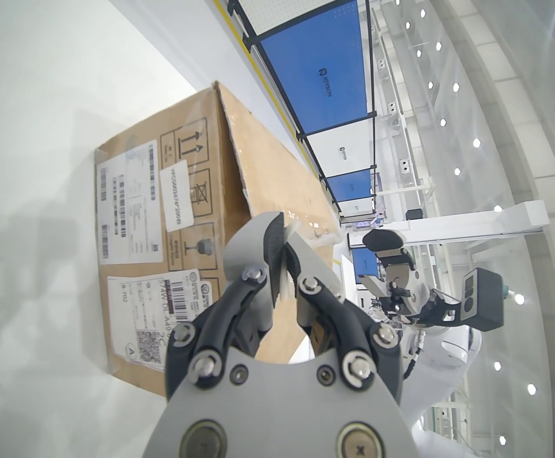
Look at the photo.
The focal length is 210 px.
What's the range from the camera to point (x=507, y=271)?
Answer:
I'd say 14.7 ft.
please estimate depth for point (x=268, y=108)
Answer:
About 7.3 ft from the camera.
At what distance from the camera does point (x=262, y=278) appear?
Answer:
Estimated at 0.3 ft.
What is the true 3D distance from point (x=262, y=278) to point (x=507, y=271)?
Answer:
Estimated: 22.8 ft.
